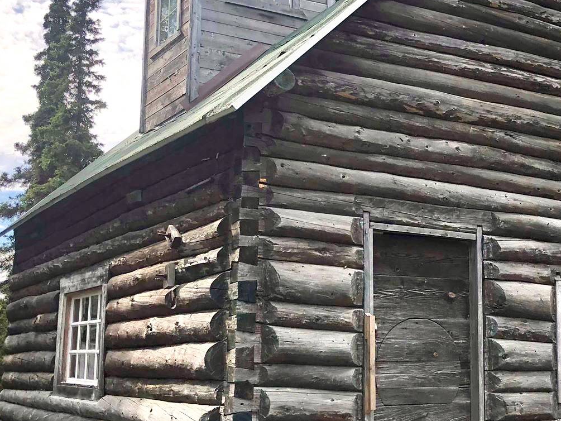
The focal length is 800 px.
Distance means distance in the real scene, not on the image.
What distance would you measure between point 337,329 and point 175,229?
1.96m

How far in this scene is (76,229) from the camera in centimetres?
1132

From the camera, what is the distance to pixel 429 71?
26.0 feet

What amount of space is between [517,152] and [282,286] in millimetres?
3129

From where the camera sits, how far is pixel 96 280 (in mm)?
9964

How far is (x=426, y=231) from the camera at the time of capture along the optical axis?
24.9ft

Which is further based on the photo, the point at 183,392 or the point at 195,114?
the point at 195,114

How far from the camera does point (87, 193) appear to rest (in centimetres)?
1092

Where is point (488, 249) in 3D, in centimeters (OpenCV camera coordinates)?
(209, 39, 788)

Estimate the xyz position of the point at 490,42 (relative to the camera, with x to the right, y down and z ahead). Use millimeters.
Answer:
(2231, -1789, 8359)

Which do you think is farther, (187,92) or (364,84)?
(187,92)

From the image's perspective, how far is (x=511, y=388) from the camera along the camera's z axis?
7706 mm

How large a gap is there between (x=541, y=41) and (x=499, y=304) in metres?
3.03

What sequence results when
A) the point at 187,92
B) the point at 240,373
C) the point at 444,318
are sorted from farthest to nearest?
the point at 187,92
the point at 444,318
the point at 240,373

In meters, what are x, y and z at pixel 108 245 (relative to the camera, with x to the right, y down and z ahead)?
(-2.00, 0.42, 9.81)

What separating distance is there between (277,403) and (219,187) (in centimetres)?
197

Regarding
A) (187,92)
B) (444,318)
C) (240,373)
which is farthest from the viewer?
(187,92)

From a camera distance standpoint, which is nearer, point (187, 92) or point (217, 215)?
point (217, 215)

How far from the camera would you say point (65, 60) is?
1238 inches

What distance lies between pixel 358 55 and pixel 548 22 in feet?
8.60

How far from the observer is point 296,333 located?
6.78m

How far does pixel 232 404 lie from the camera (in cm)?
646

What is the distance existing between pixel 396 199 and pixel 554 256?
201 centimetres
